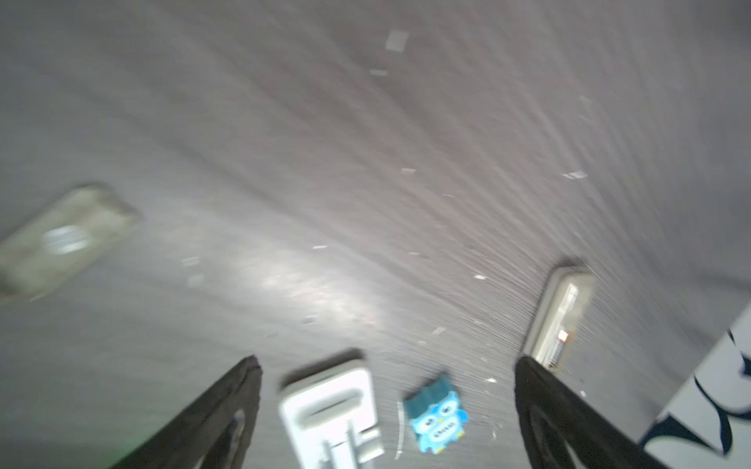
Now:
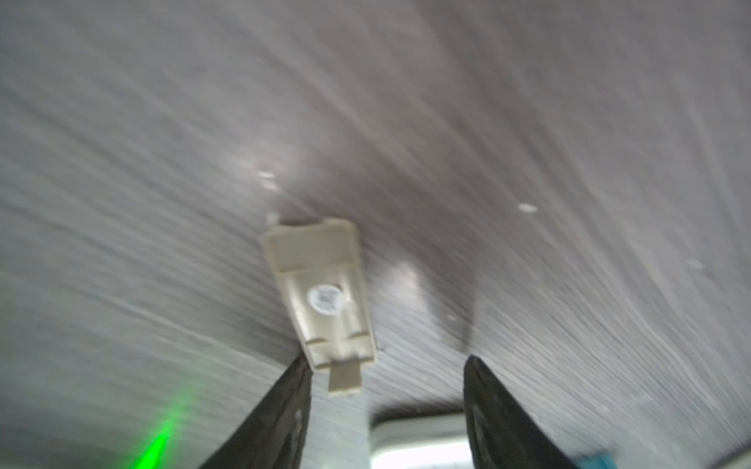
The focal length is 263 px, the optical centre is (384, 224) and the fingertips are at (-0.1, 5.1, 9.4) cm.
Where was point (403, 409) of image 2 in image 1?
[306, 369]
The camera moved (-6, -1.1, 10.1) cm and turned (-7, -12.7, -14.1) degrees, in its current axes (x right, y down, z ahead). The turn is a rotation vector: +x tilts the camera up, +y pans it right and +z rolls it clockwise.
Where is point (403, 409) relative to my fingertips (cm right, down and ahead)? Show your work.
Same point in image 1: (306, 369)
Lens distortion: small
With the camera's turn undone = (306, 369) rotated by (7, 12.7, 14.1) degrees = (343, 310)
Parallax in y = 310 − 409 = -99 px
Pixels from centre = 310 − 224 = 86 px
Depth = (focal length × move down − pixels from centre × move ahead) ÷ parallax = (263 × (-1.1) − 86 × 10.1) ÷ (-99) = (-289.3 − 868.6) ÷ (-99) = -1157.9 ÷ (-99) = 11.7 cm
Right of the camera ≈ 0.8 cm
Down from the camera ≈ 7.8 cm
From the fingertips = (right, down, depth) − fingertips = (0.8, 7.8, 11.7) − (-0.1, 5.1, 9.4) = (0.9, 2.7, 2.3) cm
If I closed now, would that point be between the fingertips? no
